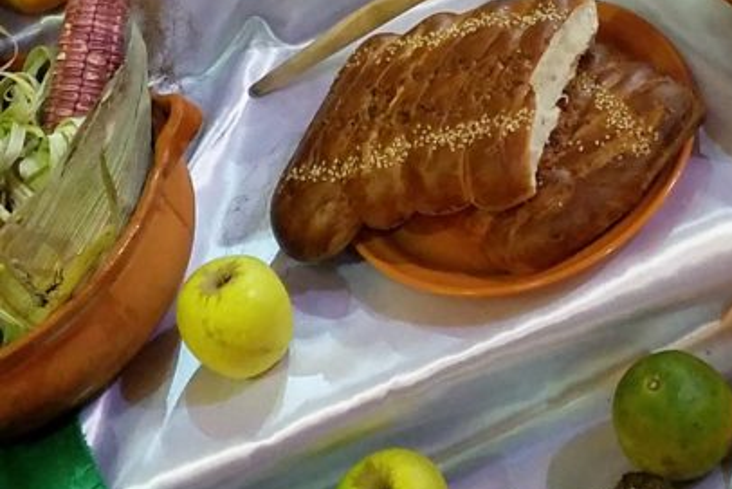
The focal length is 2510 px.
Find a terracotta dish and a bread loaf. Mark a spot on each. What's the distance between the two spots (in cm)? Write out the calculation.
Terracotta dish: pixel (458, 255), depth ≈ 142.8 cm
Bread loaf: pixel (435, 119), depth ≈ 141.3 cm
Offset across the image ≈ 7.8 cm
Depth offset = 142.8 - 141.3 = 1.5 cm
Total distance = √(offset across the image² + depth offset²) = √(7.8² + 1.5²) = 7.9 cm
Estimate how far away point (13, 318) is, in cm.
138.3
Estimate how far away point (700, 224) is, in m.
1.425
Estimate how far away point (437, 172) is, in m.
1.400
